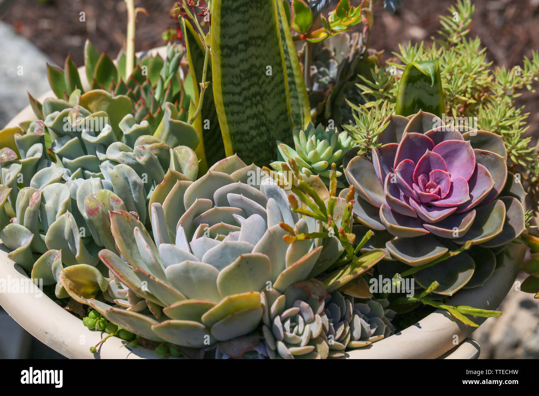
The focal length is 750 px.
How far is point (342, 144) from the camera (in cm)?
58.7
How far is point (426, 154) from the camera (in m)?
0.55
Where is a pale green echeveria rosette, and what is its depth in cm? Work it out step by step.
Pixel: (202, 258)
Opposite edges: (96, 308), (294, 213)
Size in the image = √((294 − 96)² + (308 − 213)²) = 220 px
Physical size ≈ 14.8 cm
Depth = focal length × physical size ÷ size in the image = 750 × 14.8 ÷ 220 = 50.5 cm
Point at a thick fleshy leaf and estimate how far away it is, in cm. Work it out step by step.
Pixel: (126, 274)
Opposite edges: (100, 251), (165, 305)
Size in the image = √((165 − 100)² + (305 − 251)²) = 85 px
Physical size ≈ 5.7 cm
Depth = focal length × physical size ÷ size in the image = 750 × 5.7 ÷ 85 = 50.3 cm
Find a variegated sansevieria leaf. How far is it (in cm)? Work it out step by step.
Pixel: (207, 111)
Opposite edges: (188, 21), (213, 164)
Size in the image = √((213 − 188)² + (164 − 21)²) = 145 px
Physical size ≈ 12.0 cm
Depth = focal length × physical size ÷ size in the image = 750 × 12.0 ÷ 145 = 62.1 cm
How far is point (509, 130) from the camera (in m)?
0.65
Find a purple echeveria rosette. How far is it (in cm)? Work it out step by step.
Pixel: (438, 200)
Opposite edges: (379, 137), (501, 263)
Size in the image = √((501 − 379)² + (263 − 137)²) = 175 px
Physical size ≈ 12.9 cm
Depth = focal length × physical size ÷ size in the image = 750 × 12.9 ÷ 175 = 55.3 cm
